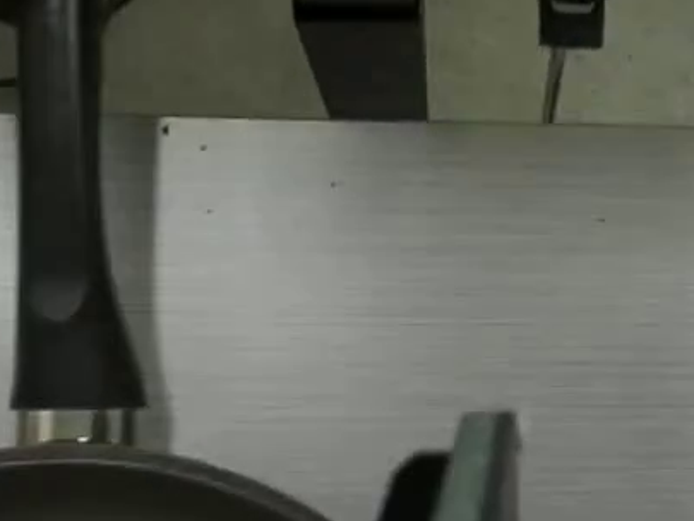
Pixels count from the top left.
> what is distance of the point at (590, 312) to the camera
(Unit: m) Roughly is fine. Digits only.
0.49
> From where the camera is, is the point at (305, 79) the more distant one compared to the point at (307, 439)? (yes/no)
Yes.
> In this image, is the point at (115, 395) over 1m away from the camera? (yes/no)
No.
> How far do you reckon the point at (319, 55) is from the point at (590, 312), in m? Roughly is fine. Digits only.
0.44
